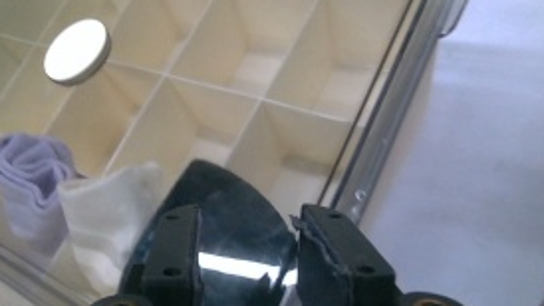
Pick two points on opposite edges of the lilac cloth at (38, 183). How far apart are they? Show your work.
Physical span: about 5.5 cm
Edge pixels: (20, 134), (61, 242)
Span in the image = sqrt((61 - 20)^2 + (242 - 134)^2) = 116 px
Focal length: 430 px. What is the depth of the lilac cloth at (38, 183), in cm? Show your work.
Distance from the camera = focal length * physical span / span in the image = 430 * 5.5 / 116 = 20.4 cm
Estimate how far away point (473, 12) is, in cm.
21.7
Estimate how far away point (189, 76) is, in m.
0.228
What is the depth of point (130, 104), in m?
0.277
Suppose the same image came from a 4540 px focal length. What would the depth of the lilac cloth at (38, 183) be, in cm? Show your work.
Distance from the camera = focal length * physical span / span in the image = 4540 * 5.5 / 116 = 215.3 cm
